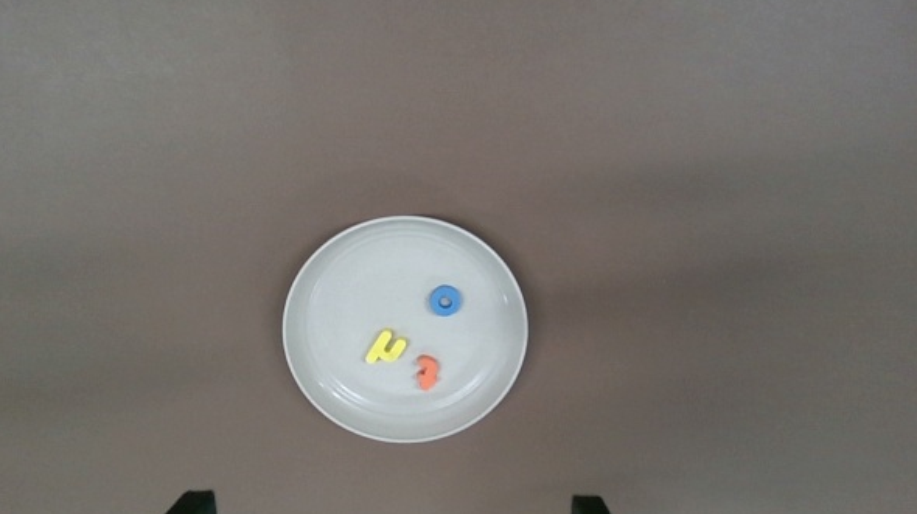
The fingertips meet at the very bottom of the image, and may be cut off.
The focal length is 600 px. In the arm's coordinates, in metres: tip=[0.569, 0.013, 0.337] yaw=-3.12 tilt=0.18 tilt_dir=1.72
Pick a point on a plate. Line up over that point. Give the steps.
Plate: pixel (406, 319)
Where the gripper would land: (411, 244)
Error right in the picture: about -0.005 m
Error up in the picture: about -0.064 m
Picture right, in the arm's axes = (cos(yaw), sin(yaw)) = (cos(-3.12), sin(-3.12)) = (-1.000, -0.022)
Picture up, in the arm's axes = (-sin(yaw), cos(yaw)) = (0.022, -1.000)
Move = error right * picture right + error up * picture up = -0.005 * (-1.000, -0.022) + (-0.064) * (0.022, -1.000) = (0.004, 0.064) m
New position = tip + move = (0.569, 0.013) + (0.004, 0.064) = (0.573, 0.077) m
Distance to move = sqrt(0.004^2 + 0.064^2) = 0.064 m
Already lined up (within 0.02 m)? 0.064 >= 0.02, so no
